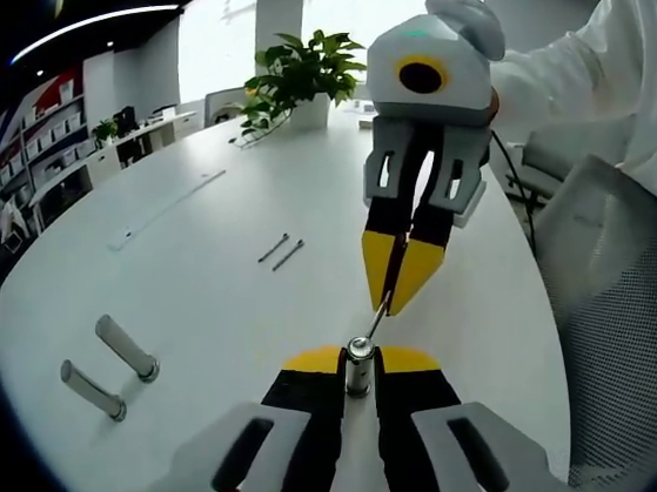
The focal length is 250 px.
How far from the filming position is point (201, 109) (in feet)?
9.618

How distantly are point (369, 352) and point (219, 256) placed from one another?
21.8 cm

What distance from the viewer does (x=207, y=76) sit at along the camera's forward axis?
8.567ft

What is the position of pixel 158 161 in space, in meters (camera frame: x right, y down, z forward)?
(-0.585, -0.274, 0.659)

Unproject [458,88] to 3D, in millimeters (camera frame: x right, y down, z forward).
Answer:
(66, -83, 98)

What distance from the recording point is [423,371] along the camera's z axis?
8.0 centimetres

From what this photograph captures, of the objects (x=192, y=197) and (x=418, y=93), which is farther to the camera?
(x=192, y=197)

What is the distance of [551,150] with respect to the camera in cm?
125.6

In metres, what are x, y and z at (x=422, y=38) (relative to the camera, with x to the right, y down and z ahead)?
(0.042, -0.102, 0.083)

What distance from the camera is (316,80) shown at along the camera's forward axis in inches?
24.43

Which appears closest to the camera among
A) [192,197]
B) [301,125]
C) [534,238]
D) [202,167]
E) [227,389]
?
[227,389]

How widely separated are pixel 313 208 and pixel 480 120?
256 mm

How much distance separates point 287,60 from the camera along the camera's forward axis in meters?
0.640

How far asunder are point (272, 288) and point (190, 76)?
13.495ft

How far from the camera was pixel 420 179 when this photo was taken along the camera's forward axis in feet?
1.401

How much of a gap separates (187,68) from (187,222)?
402.8 centimetres

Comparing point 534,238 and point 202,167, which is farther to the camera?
point 202,167

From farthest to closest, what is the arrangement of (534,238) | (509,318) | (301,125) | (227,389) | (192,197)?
1. (301,125)
2. (192,197)
3. (534,238)
4. (509,318)
5. (227,389)

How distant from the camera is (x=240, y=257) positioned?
0.268 m

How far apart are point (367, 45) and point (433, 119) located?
249.5 cm

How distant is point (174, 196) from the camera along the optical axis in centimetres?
41.1

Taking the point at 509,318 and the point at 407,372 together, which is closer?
the point at 407,372

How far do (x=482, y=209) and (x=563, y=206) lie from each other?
140mm
